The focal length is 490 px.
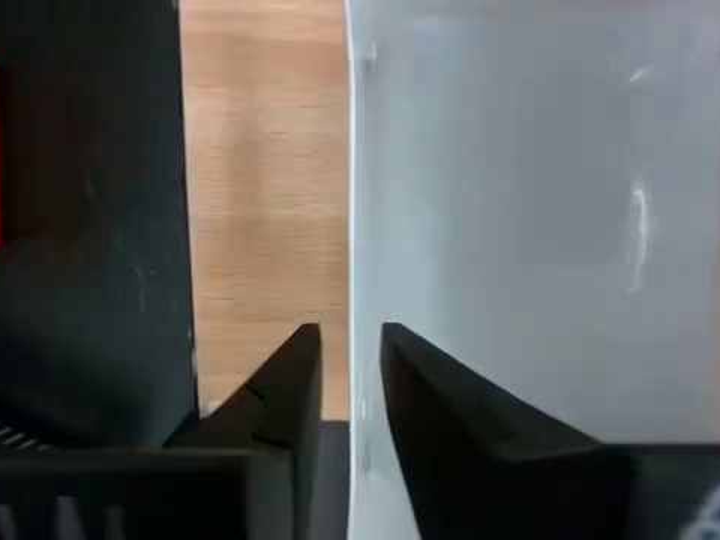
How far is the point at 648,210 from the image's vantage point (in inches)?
7.46

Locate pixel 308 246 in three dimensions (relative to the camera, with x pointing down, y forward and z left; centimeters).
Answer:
(-0.9, 18.7, 2.0)

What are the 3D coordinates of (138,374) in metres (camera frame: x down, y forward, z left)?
(0.052, 0.238, 0.111)

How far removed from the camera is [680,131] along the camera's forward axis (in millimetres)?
187

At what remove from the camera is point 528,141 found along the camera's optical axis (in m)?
0.185

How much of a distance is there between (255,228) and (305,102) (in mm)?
50

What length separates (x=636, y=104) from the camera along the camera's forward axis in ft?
0.604

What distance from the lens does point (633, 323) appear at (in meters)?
0.194

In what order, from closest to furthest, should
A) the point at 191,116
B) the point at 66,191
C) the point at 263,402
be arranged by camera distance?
the point at 263,402 < the point at 191,116 < the point at 66,191

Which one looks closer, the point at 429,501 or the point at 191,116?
the point at 429,501

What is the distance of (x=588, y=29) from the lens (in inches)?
7.11

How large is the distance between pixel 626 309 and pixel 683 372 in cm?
3.3

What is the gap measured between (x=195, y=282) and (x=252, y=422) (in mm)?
135

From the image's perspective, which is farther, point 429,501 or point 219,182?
point 219,182

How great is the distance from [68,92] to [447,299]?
7.85 inches

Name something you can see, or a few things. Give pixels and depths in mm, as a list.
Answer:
- light-wood shelf plank [266, 179]: 185 mm
- white basket [558, 225]: 189 mm

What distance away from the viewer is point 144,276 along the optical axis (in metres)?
0.231

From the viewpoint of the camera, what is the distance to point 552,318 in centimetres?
19.2
